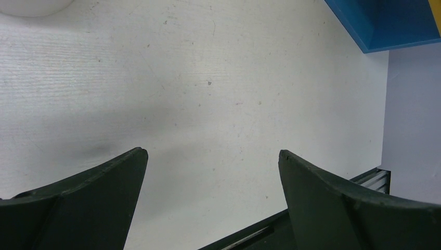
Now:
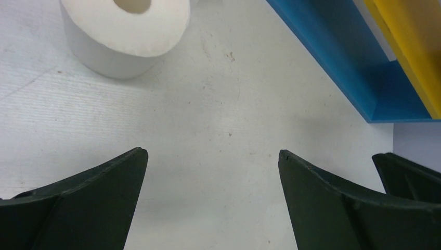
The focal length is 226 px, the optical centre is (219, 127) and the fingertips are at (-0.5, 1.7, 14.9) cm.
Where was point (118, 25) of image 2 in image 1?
out of view
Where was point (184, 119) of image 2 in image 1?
[145, 68]
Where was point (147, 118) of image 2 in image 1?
[91, 73]
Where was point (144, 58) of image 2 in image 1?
out of view
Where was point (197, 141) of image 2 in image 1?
[167, 96]
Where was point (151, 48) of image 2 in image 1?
out of view
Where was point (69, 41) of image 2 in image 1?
out of view
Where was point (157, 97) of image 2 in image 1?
[100, 41]
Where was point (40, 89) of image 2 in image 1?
out of view
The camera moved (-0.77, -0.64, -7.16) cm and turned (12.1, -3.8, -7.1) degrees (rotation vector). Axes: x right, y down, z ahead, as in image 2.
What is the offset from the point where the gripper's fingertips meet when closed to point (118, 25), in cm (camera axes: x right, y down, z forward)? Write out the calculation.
In image 1: out of view, so can't triangulate
Estimated depth ≈ 18.9 cm
Right of the camera ≈ -8.5 cm
Down from the camera ≈ -8.7 cm
Offset = (right, down, depth) - fingertips = (-8.5, -8.7, 18.9) - (-0.5, 1.7, 14.9) = (-8.0, -10.4, 4.0) cm
Between the fingers? no
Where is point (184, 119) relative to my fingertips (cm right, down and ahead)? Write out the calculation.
In image 1: (145, 68)
Lens distortion: small
Corrected for the turn = (145, 68) rotated by (-12.1, 3.8, 7.1) degrees = (168, 110)
Shift in x = 168 - 184 = -16 px
Pixels from centre = 168 - 219 = -51 px
Depth = (focal length · move right - pixels from centre · move ahead) / shift = (226 · (-0.77) - (-51) · (-7.16)) / (-16) = (-174.02 - 365.16) / (-16) = -539.18 / (-16) = 33.7 cm
Right of the camera ≈ -5.1 cm
Down from the camera ≈ -1.3 cm
Offset = (right, down, depth) - fingertips = (-5.1, -1.3, 33.7) - (-0.5, 1.7, 14.9) = (-4.6, -3.0, 18.8) cm
Between the fingers? no
